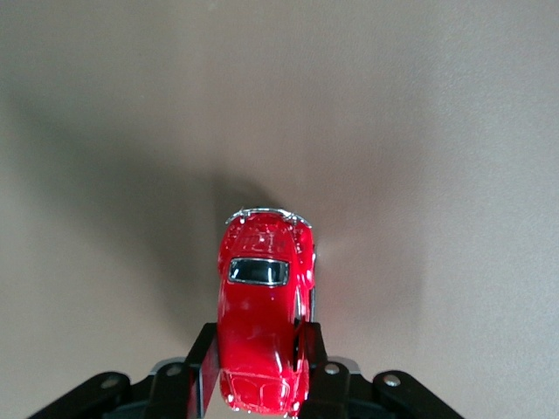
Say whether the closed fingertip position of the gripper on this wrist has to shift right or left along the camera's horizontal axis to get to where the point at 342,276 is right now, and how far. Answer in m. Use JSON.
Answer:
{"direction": "right", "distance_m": 0.040}

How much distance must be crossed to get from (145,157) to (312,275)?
10.6cm

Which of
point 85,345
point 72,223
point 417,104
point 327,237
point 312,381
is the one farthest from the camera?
point 85,345

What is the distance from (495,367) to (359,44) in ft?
0.509

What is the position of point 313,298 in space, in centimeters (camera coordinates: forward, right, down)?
(16.4, 1.5, 4.2)

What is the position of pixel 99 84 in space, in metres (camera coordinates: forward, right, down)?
(0.175, -0.095, -0.067)

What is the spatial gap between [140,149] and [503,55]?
0.168m

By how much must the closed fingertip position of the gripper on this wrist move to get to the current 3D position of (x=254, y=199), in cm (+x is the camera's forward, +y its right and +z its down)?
(0.3, -0.3, -6.9)

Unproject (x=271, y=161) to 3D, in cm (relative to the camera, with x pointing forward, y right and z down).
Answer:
(16.0, -0.5, -2.5)

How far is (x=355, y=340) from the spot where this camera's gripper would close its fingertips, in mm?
47

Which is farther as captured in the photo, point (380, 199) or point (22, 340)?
point (22, 340)

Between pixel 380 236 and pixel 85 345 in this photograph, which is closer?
pixel 380 236

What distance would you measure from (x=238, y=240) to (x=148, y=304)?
0.297 ft

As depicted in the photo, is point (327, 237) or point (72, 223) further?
point (72, 223)

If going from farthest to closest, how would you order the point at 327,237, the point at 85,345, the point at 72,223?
the point at 85,345 → the point at 72,223 → the point at 327,237

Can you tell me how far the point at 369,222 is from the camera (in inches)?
6.06

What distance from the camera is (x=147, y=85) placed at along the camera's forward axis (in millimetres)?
168

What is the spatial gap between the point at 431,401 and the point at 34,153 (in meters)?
0.231

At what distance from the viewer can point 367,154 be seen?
148 mm

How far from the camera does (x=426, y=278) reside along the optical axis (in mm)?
153

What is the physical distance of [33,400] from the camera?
246 mm

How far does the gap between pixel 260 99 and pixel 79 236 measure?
13.8 cm

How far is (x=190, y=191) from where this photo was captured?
175 mm

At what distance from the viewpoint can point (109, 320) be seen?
0.210 metres

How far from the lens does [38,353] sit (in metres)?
0.234

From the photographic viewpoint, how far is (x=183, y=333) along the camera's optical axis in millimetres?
196

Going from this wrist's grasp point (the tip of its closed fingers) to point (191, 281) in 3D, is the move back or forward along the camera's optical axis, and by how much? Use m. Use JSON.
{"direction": "forward", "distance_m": 0.023}
